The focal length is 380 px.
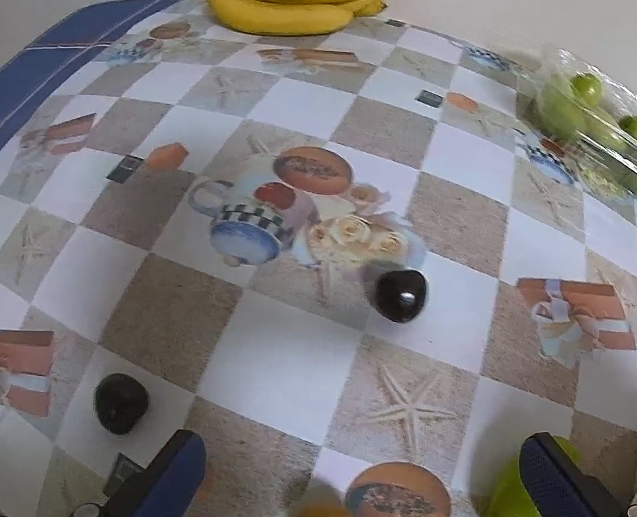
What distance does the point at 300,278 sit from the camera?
0.668 feet

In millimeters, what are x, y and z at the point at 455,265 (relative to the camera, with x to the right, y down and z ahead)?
(79, 3, 211)

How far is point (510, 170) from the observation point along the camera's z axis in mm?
256

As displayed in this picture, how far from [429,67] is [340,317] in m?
0.274

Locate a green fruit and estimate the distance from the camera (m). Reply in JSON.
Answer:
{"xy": [516, 497], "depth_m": 0.124}

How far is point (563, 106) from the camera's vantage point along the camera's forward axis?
0.847ft

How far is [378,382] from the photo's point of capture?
176 mm

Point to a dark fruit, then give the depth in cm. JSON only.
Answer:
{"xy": [120, 402], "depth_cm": 14.6}

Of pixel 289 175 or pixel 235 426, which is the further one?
pixel 289 175

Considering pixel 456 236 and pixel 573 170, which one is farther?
pixel 573 170

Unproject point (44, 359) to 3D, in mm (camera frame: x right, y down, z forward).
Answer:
(-161, 49, 173)

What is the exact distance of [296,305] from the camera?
195 millimetres

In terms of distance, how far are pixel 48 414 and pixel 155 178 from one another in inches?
6.37

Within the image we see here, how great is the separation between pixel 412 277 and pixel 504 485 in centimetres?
11.1

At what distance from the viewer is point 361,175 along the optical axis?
0.243 m

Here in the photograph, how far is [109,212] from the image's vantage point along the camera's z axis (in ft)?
0.736

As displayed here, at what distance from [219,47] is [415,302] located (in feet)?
1.044

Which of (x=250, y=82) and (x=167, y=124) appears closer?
(x=167, y=124)

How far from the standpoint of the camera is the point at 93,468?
145 mm
